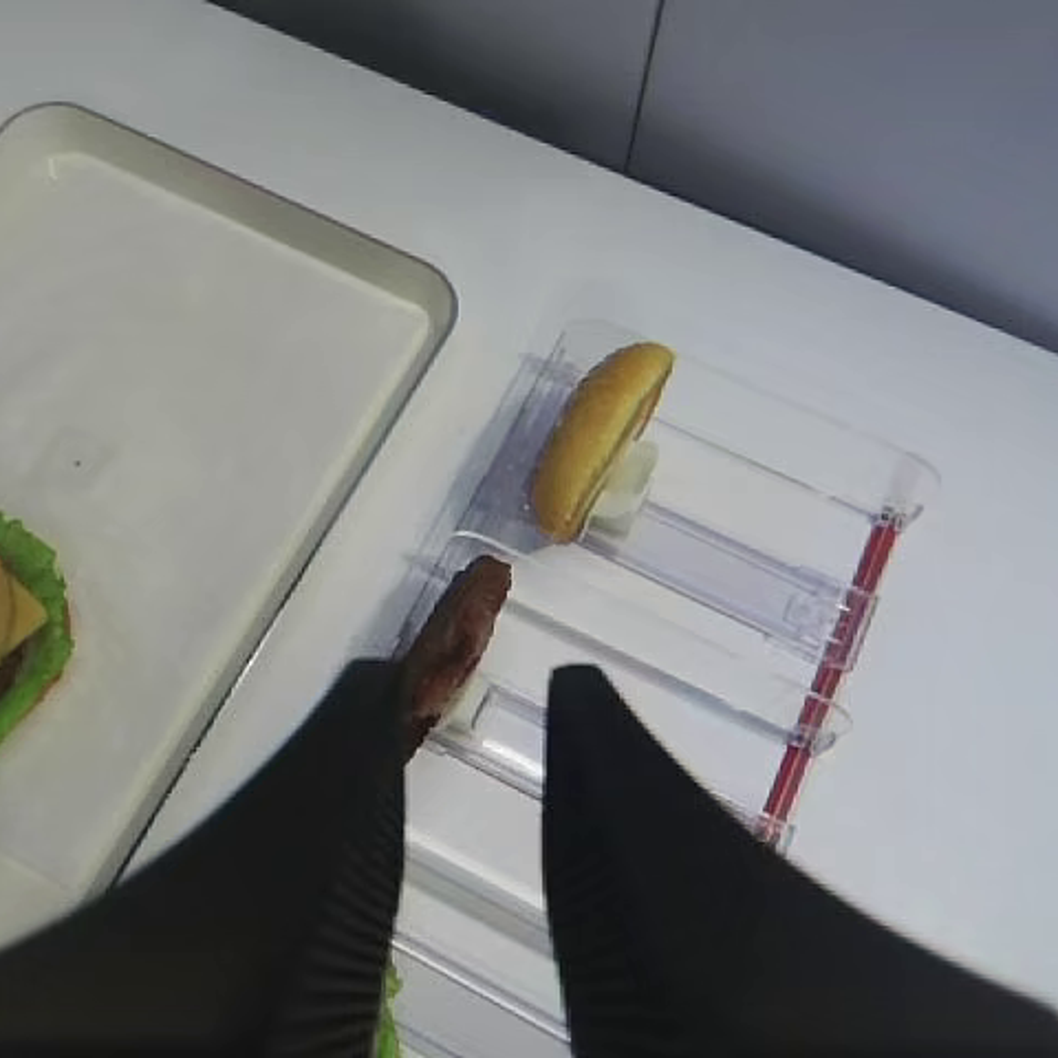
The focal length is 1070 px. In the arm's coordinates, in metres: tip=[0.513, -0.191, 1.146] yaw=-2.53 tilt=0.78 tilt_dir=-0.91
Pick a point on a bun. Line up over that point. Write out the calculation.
Bun: at (607, 413)
Spot straight below the gripper: (517, 884)
Offset right in the picture: about 0.036 m
Offset up in the picture: about 0.166 m
Picture right, in the arm's axes = (cos(yaw), sin(yaw)) = (cos(-2.53), sin(-2.53)) = (-0.819, -0.574)
Picture up, in the arm's axes = (-sin(yaw), cos(yaw)) = (0.574, -0.819)
Move = offset right * picture right + offset up * picture up = 0.036 * (-0.819, -0.574) + 0.166 * (0.574, -0.819) = (0.066, -0.157) m
Goal = tip + move = (0.513, -0.191) + (0.066, -0.157) = (0.579, -0.348) m
Distance to move = sqrt(0.066^2 + (-0.157)^2) = 0.170 m
Lined up to begin with (within 0.02 m)? 0.170 >= 0.02, so no
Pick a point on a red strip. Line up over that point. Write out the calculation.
Red strip: at (876, 552)
Spot straight below the gripper: (517, 884)
Offset right in the picture: about 0.166 m
Offset up in the picture: about 0.146 m
Picture right, in the arm's axes = (cos(yaw), sin(yaw)) = (cos(-2.53), sin(-2.53)) = (-0.819, -0.574)
Picture up, in the arm's axes = (-sin(yaw), cos(yaw)) = (0.574, -0.819)
Move = offset right * picture right + offset up * picture up = 0.166 * (-0.819, -0.574) + 0.146 * (0.574, -0.819) = (-0.052, -0.215) m
Goal = tip + move = (0.513, -0.191) + (-0.052, -0.215) = (0.461, -0.406) m
Distance to move = sqrt((-0.052)^2 + (-0.215)^2) = 0.221 m
Lined up to begin with (within 0.02 m)? 0.221 >= 0.02, so no
